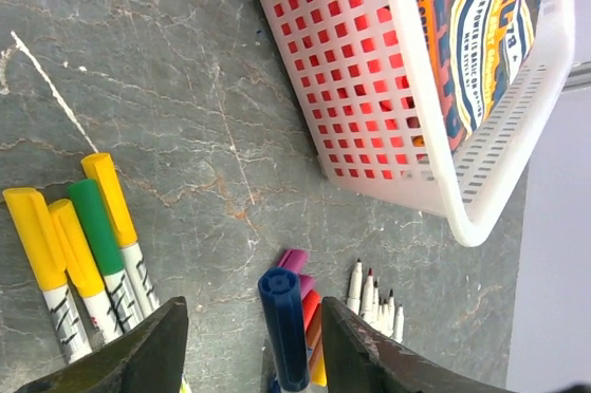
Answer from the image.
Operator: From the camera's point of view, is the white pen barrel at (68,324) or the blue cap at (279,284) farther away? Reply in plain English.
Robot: That would be the white pen barrel.
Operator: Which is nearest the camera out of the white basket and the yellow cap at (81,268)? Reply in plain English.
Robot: Pretty sure it's the yellow cap.
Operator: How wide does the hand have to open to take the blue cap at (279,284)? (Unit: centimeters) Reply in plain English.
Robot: I'd estimate 1.1 cm.
